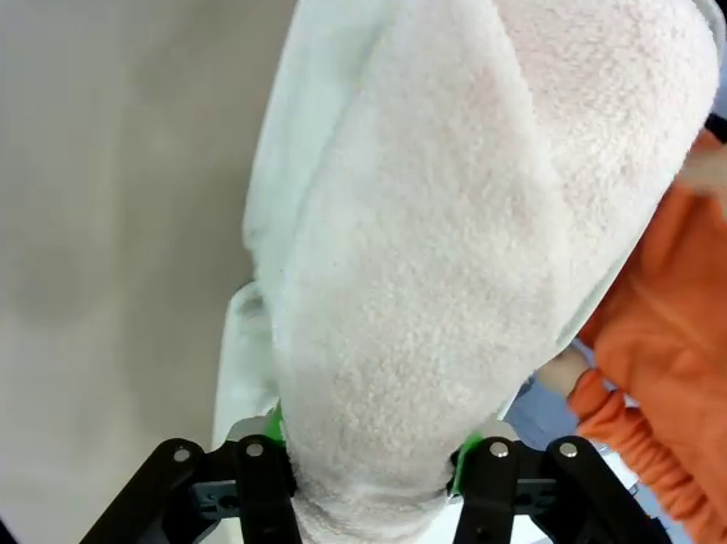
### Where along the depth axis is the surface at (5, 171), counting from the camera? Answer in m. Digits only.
0.238

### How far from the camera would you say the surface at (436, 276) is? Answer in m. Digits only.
0.093

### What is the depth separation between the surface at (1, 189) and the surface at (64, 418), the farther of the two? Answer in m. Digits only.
0.117

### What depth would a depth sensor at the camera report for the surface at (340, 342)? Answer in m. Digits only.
0.105

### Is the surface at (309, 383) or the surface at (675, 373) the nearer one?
surface at (309, 383)

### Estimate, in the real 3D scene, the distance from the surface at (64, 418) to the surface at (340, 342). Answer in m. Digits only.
0.395

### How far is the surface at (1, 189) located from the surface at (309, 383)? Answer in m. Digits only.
0.278

